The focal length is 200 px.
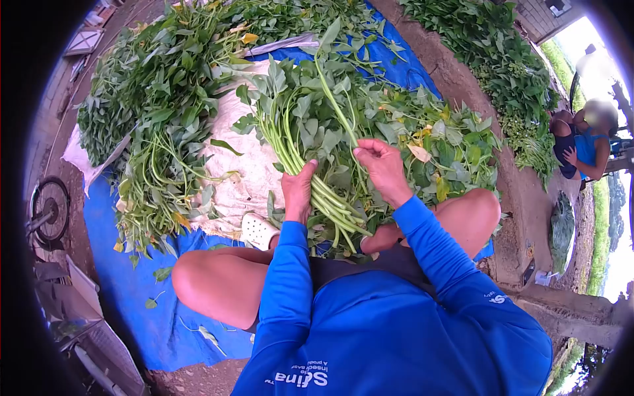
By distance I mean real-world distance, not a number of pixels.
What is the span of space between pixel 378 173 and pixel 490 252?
99.5 centimetres

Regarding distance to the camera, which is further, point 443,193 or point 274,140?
point 443,193

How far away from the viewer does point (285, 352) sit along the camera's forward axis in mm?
241

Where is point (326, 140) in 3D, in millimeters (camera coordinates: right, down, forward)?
(-26, -187, 581)

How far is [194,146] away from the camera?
0.67 m

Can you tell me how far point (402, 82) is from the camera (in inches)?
34.79

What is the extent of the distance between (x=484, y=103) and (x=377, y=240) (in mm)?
800

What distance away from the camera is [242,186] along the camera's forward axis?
28.89 inches

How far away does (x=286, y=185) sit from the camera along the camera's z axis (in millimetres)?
469

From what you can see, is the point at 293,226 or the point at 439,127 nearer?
the point at 293,226

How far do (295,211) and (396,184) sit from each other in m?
0.22

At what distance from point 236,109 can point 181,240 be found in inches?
24.55

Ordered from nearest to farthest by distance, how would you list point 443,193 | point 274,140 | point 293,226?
point 293,226 < point 274,140 < point 443,193

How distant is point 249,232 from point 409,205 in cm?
57.5

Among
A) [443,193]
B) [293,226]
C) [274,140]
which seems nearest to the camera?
[293,226]

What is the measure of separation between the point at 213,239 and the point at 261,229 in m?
0.22

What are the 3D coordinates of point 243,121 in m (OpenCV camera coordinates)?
(-0.293, -0.262, 0.562)

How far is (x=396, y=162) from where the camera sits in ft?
1.22

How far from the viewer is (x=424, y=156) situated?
63.5 cm

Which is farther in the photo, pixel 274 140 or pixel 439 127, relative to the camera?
pixel 439 127

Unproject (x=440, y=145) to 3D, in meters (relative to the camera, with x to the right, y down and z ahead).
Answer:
(0.369, -0.207, 0.628)

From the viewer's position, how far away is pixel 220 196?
703mm

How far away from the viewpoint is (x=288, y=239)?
41.6 centimetres
